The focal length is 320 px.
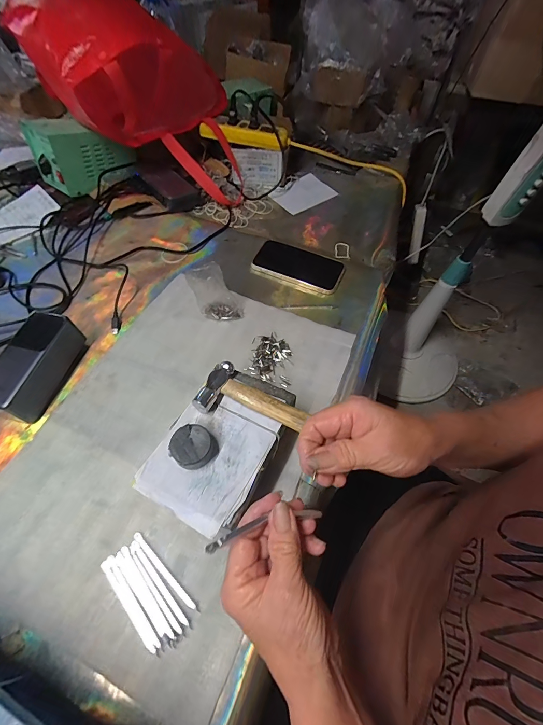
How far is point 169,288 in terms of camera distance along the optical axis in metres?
0.510

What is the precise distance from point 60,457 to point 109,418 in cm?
6.3

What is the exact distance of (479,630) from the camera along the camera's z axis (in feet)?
0.640

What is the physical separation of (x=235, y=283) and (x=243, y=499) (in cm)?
33.0

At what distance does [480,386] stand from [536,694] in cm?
98.5

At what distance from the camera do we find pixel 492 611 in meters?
0.194

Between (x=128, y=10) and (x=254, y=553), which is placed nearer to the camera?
(x=254, y=553)

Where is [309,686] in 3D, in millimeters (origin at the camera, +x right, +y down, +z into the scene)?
(22, 188, 189)

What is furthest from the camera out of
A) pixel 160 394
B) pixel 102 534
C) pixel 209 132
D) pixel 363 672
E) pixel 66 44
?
pixel 209 132

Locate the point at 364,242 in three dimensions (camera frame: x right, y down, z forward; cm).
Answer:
(17.2, -22.1, 59.9)

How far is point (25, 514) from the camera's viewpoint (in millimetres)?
335

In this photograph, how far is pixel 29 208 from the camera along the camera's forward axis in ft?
1.882

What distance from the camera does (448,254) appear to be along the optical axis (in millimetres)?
1243

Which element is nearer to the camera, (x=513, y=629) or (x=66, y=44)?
(x=513, y=629)

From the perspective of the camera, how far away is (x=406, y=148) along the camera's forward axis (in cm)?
75.5

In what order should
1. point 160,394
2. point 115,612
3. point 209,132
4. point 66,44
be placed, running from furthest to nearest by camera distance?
point 209,132 > point 66,44 > point 160,394 > point 115,612

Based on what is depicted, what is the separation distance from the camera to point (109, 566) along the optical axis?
31.2 centimetres

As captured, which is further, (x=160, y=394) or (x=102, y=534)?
(x=160, y=394)

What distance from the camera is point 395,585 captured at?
28.6cm

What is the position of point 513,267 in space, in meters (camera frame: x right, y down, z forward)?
(0.903, -0.355, 1.210)

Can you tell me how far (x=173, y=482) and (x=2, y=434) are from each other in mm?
237

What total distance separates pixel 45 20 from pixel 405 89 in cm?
84.5

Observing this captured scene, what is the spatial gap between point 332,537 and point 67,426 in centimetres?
36.3
